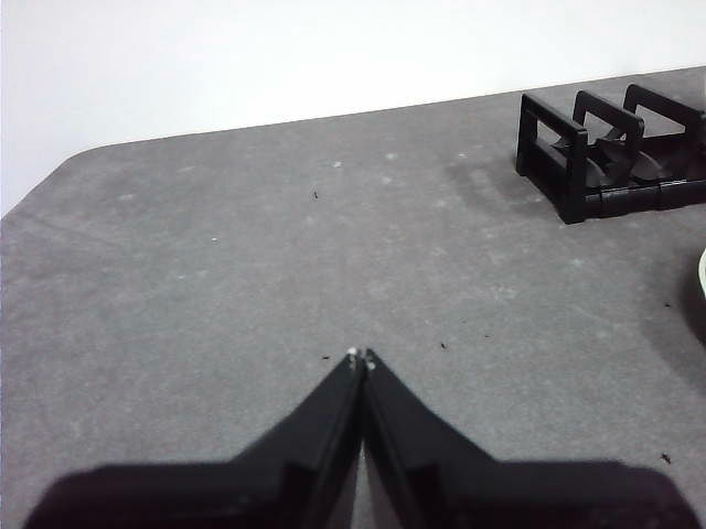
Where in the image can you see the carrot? Carrot not found
Is the point at x=490, y=365 nearer to the point the photo was taken from than the plate rack? (yes/no) Yes
